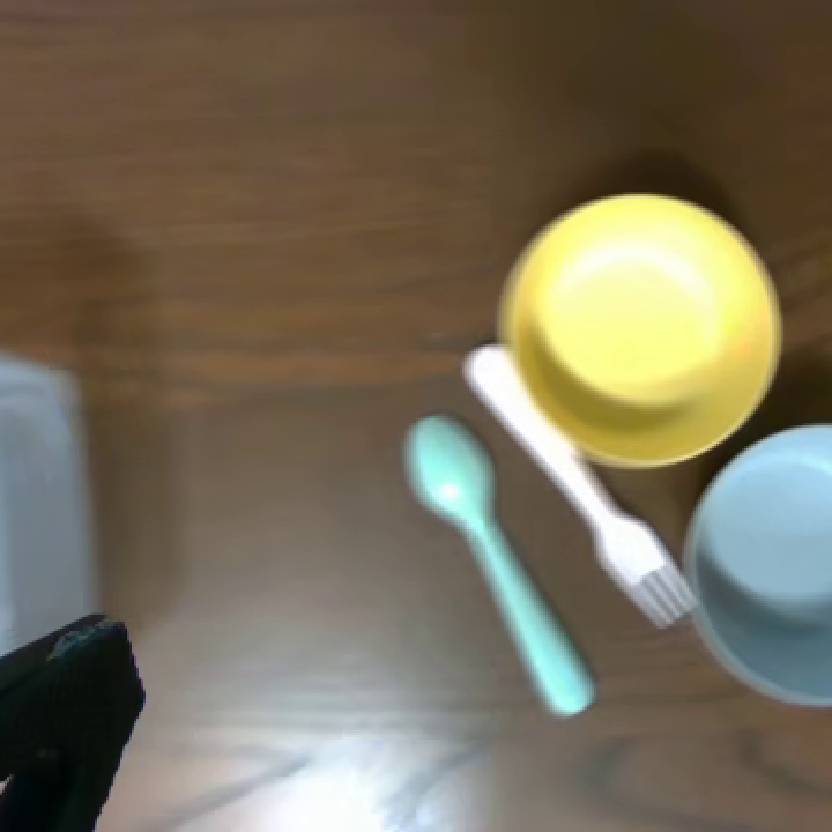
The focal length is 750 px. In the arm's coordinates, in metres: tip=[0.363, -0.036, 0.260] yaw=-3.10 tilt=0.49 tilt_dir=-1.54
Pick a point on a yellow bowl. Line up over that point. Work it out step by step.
Yellow bowl: pixel (641, 327)
Spot straight below the gripper: (484, 517)
Error right in the image ~ 0.076 m
Error up in the image ~ 0.094 m
Image right, in the arm's axes = (cos(yaw), sin(yaw)) = (cos(-3.10), sin(-3.10)) = (-0.999, -0.042)
Image up, in the arm's axes = (-sin(yaw), cos(yaw)) = (0.042, -0.999)
Move = error right * image right + error up * image up = 0.076 * (-0.999, -0.042) + 0.094 * (0.042, -0.999) = (-0.072, -0.097) m
New position = tip + move = (0.363, -0.036) + (-0.072, -0.097) = (0.291, -0.133) m
Length of the move = sqrt((-0.072)**2 + (-0.097)**2) = 0.121 m
Already lined up (within 0.02 m)? 0.121 >= 0.02, so no
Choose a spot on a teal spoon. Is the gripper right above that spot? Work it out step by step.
Teal spoon: pixel (451, 474)
Spot straight below the gripper: (484, 517)
Error right in the image ~ -0.016 m
Error up in the image ~ 0.021 m
Image right, in the arm's axes = (cos(yaw), sin(yaw)) = (cos(-3.10), sin(-3.10)) = (-0.999, -0.042)
Image up, in the arm's axes = (-sin(yaw), cos(yaw)) = (0.042, -0.999)
Move = error right * image right + error up * image up = -0.016 * (-0.999, -0.042) + 0.021 * (0.042, -0.999) = (0.017, -0.020) m
New position = tip + move = (0.363, -0.036) + (0.017, -0.020) = (0.380, -0.056) m
Length of the move = sqrt(0.017**2 + (-0.020)**2) = 0.026 m
Lined up (within 0.02 m)? 0.026 >= 0.02, so no
